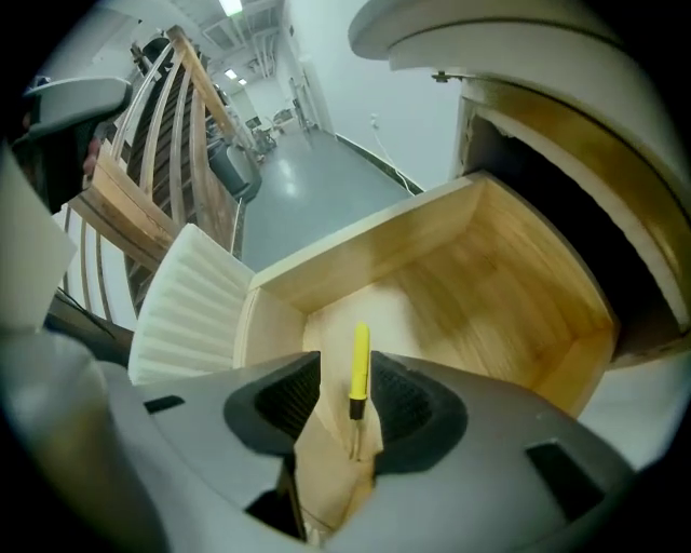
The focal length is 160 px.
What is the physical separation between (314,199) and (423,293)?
127.2 centimetres

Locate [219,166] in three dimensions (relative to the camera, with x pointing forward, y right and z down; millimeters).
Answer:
(1085, -1139, -964)

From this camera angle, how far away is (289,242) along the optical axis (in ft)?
3.453

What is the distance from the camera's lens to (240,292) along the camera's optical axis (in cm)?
12.9

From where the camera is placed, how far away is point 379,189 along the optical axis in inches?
44.16

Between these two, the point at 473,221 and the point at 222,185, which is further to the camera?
the point at 222,185

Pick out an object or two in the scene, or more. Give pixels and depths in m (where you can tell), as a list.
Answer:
- white ribbed seat (189, 314)
- yellow-handled screwdriver (357, 366): 0.165 m
- drawer (506, 314)

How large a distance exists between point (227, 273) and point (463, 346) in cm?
24.4

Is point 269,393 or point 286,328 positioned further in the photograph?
point 286,328

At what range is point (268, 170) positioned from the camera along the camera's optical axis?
186.0 centimetres

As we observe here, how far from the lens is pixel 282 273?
13.6 centimetres

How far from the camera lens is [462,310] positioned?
0.552ft

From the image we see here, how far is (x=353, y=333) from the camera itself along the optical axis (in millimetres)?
194

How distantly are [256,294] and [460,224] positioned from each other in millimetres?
250

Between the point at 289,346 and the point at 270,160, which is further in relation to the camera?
the point at 270,160

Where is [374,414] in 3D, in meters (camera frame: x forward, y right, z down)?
(0.144, 0.030, 0.152)

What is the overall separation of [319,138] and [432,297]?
9.447 feet

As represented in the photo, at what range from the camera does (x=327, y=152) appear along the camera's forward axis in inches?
66.17
